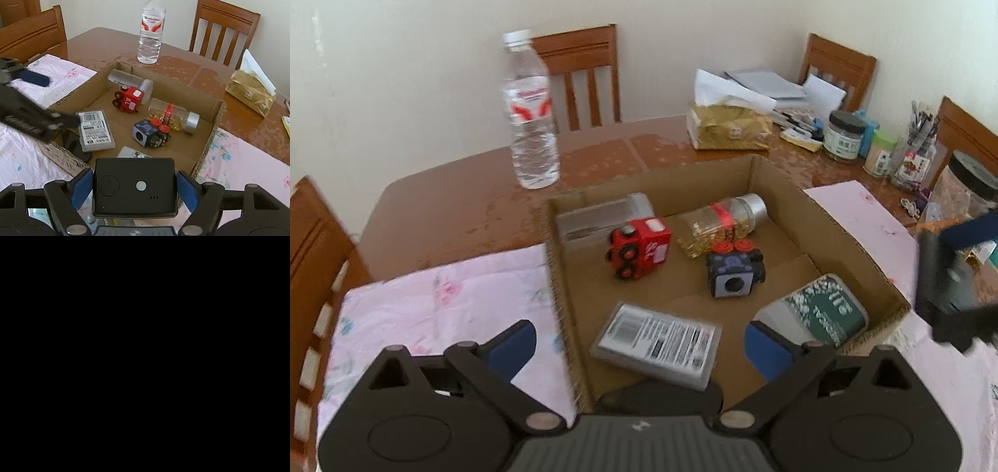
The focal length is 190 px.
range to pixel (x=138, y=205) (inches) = 4.5
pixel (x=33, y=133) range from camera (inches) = 6.3
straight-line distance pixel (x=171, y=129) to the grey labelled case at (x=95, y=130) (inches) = 5.5
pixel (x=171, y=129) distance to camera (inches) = 14.7
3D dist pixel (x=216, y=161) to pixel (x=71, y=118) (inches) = 10.5
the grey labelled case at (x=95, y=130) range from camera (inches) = 12.9
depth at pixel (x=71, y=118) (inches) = 8.6
